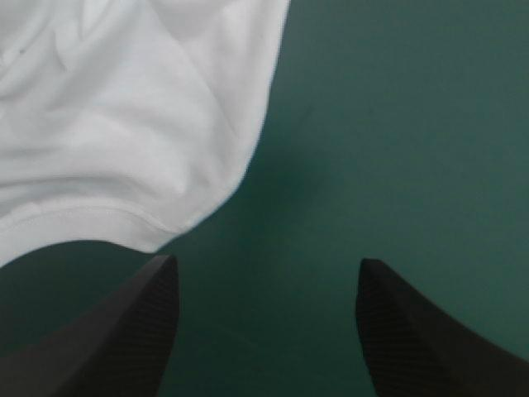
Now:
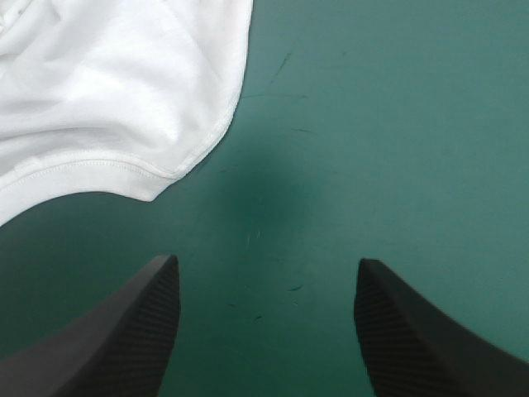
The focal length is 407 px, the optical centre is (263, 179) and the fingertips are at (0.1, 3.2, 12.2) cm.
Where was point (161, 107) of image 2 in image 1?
[170, 158]
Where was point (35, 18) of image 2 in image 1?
[38, 62]
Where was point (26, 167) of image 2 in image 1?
[24, 212]
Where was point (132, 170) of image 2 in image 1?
[135, 222]
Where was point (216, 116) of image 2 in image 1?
[228, 171]
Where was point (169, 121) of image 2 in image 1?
[178, 173]
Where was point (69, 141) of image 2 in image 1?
[70, 187]
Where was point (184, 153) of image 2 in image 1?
[192, 208]
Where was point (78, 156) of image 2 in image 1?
[79, 204]
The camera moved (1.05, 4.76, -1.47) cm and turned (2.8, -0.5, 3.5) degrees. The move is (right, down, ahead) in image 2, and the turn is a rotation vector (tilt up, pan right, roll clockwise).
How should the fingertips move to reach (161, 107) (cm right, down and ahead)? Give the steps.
Match in image 1: (170, 158)
Lens distortion: small
Corrected for the turn = (170, 158) rotated by (-2.8, 0.5, -3.5) degrees = (173, 184)
Parallax in y = 184 − 107 = 77 px
Pixels from centre = 184 − 179 = 5 px
Depth = (focal length × move down − pixels from centre × move ahead) / parallax = (407 × 4.76 − 5 × (-1.47)) / 77 = (1937.32 − (-7.35)) / 77 = 1944.67 / 77 = 25.3 cm
Right of the camera = (x − centre x) × depth / focal length = (161 − 263) × 25.3 / 407 = -6.3 cm
Down from the camera = (y − centre y) × depth / focal length = (107 − 179) × 25.3 / 407 = -4.5 cm
Offset = (right, down, depth) − fingertips = (-6.3, -4.5, 25.3) − (0.1, 3.2, 12.2) = (-6.4, -7.7, 13.1) cm
If I closed now, would that point be between the fingertips? no
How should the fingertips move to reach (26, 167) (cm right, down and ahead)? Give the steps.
Match in image 1: (24, 212)
Lens distortion: small
Corrected for the turn = (24, 212) rotated by (-2.8, 0.5, -3.5) degrees = (30, 246)
Parallax in y = 246 − 167 = 79 px
Pixels from centre = 246 − 179 = 67 px
Depth = (focal length × move down − pixels from centre × move ahead) / parallax = (407 × 4.76 − 67 × (-1.47)) / 79 = (1937.32 − (-98.49)) / 79 = 2035.81 / 79 = 25.8 cm
Right of the camera ≈ -14.8 cm
Down from the camera ≈ -0.7 cm
Offset = (right, down, depth) − fingertips = (-14.8, -0.7, 25.8) − (0.1, 3.2, 12.2) = (-14.9, -3.9, 13.6) cm
If I closed now, would that point be between the fingertips? no
